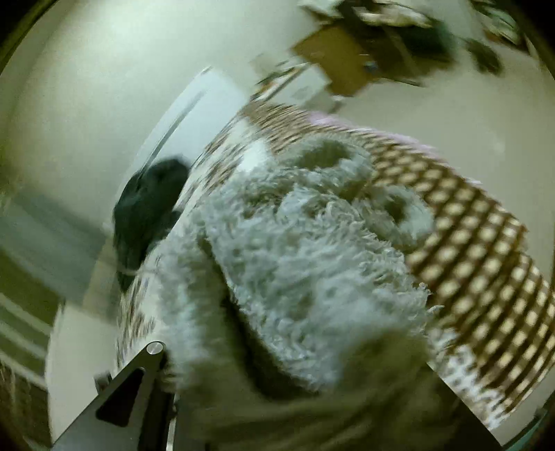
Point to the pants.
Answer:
(295, 260)

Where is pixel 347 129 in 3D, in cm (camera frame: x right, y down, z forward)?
(16.1, -24.2, 42.8)

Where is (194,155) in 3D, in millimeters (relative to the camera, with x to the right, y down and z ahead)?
(-725, -693, 1675)

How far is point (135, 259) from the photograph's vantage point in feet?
4.017

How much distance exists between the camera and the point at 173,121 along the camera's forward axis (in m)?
1.452

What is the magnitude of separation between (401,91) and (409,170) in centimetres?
143.9

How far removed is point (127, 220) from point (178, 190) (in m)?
0.418

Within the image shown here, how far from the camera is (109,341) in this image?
120.9 cm

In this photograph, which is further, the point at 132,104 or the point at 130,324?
the point at 132,104

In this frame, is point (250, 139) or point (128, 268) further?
point (128, 268)

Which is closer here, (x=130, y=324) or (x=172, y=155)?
(x=130, y=324)

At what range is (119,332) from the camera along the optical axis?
100.3 cm

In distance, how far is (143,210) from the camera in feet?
3.702

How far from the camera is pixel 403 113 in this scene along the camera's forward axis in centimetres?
99.0

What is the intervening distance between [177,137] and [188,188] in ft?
2.403

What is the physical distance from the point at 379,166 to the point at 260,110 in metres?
0.960

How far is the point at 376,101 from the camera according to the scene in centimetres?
121.7

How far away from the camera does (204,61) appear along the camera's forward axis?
4.056 ft
